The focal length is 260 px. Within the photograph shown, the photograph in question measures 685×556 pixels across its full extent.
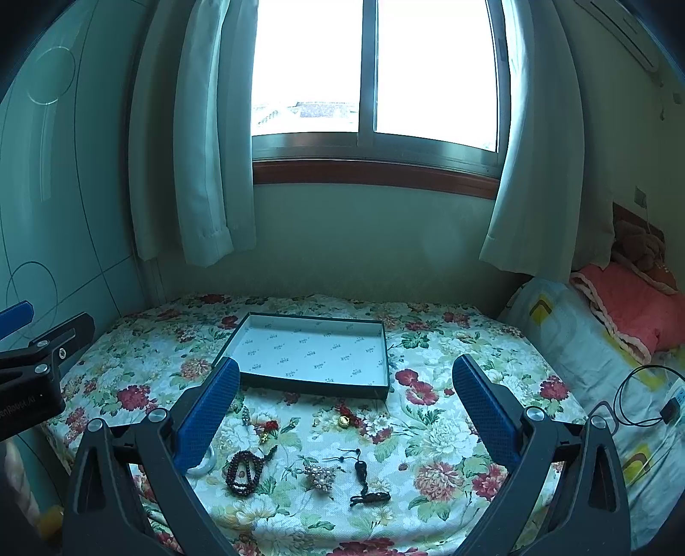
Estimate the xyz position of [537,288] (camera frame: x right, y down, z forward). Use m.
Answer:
(0.613, 0.005, 0.673)

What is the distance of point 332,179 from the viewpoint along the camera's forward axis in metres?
0.721

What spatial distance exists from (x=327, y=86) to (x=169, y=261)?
84.2cm

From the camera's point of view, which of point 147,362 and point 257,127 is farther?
point 257,127

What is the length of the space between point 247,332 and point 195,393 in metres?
0.551

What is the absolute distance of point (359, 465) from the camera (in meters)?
0.302

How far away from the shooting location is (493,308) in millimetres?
898

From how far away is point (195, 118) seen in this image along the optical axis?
0.457m

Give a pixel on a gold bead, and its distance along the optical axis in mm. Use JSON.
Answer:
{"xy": [343, 421], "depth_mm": 381}

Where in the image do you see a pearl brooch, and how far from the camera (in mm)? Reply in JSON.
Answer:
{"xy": [320, 475], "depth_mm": 281}

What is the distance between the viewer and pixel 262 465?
0.293 m

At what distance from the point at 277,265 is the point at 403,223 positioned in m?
0.418

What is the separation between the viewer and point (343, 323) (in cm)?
61.2

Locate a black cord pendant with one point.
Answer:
(364, 479)

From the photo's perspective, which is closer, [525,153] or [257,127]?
[525,153]

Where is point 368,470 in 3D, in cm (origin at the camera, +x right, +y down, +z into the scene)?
(3.2, 25.9, 30.3)

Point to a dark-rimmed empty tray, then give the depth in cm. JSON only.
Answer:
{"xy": [313, 355], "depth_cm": 53.8}

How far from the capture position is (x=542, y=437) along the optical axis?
0.053 meters

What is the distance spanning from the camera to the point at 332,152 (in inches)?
31.12

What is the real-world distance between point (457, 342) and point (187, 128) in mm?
835

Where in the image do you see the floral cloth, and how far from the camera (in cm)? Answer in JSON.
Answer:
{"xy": [450, 411], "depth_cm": 39.8}

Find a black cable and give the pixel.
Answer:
(642, 402)
